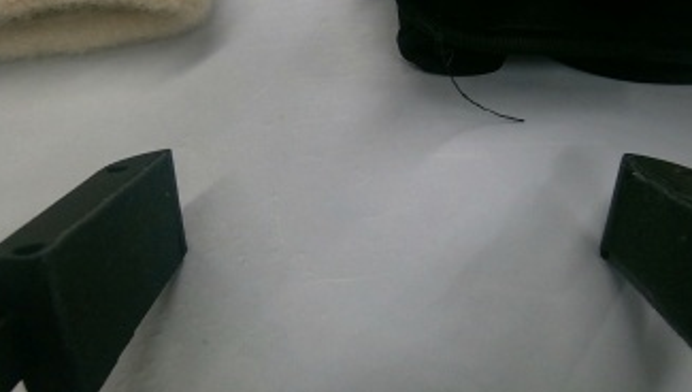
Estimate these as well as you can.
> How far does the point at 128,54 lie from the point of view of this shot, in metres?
0.120m
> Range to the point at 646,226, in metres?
0.075m
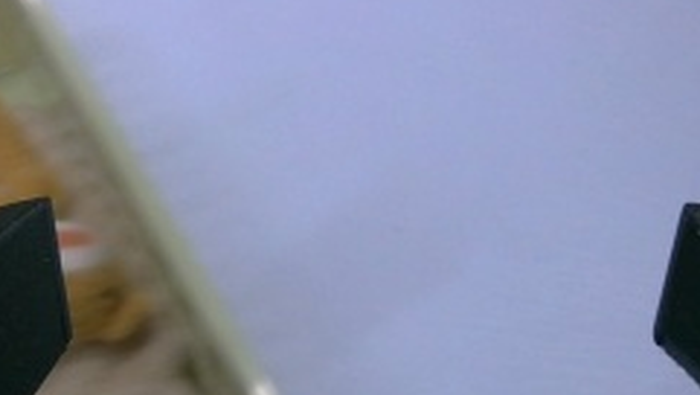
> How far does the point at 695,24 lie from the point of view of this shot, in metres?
0.332m
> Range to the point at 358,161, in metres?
0.264m
